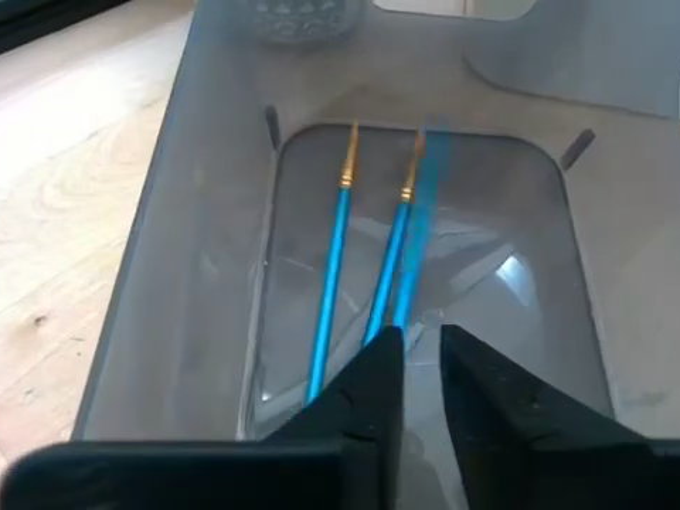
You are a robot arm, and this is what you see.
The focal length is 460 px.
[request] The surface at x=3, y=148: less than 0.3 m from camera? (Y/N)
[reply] Y
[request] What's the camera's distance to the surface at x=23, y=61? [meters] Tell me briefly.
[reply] Depth: 0.211 m.
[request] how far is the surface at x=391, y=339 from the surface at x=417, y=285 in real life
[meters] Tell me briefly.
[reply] Straight line: 0.074 m.
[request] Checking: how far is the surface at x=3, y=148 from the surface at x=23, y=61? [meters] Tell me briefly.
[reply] Approximately 0.048 m.
